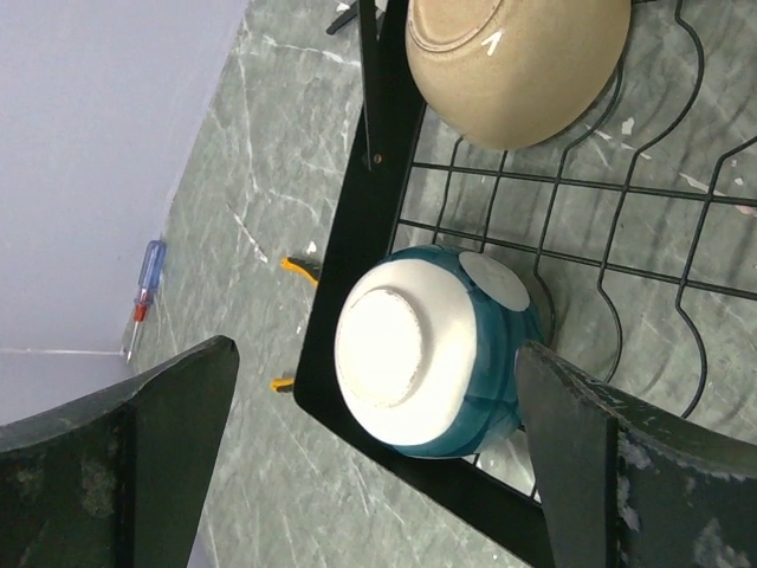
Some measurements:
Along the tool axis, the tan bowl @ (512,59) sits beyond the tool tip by 142 mm.
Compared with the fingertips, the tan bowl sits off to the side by 57 mm right.
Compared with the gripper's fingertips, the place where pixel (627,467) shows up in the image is lower.
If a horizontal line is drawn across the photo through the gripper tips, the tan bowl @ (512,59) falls above it.
